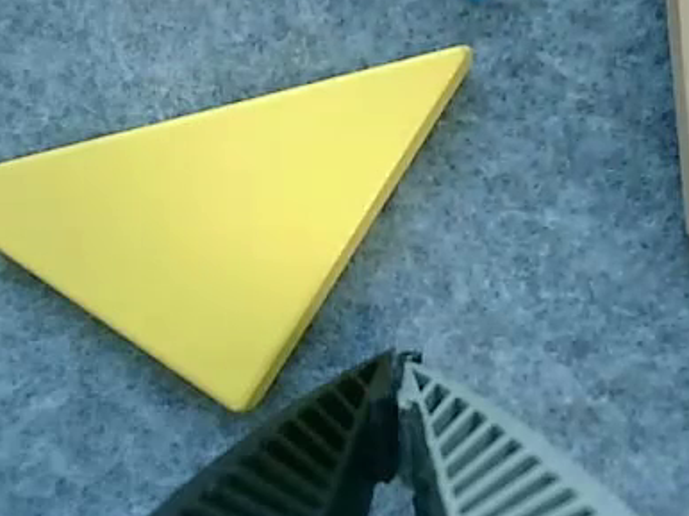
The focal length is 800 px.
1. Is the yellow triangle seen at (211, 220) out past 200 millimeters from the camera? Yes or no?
No
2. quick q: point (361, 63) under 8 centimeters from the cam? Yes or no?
No
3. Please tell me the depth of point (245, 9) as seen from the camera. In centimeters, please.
13.7 centimeters
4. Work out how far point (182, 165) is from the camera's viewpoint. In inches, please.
5.1 inches
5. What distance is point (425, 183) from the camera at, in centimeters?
12.9 centimeters
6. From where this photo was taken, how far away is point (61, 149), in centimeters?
13.5 centimeters
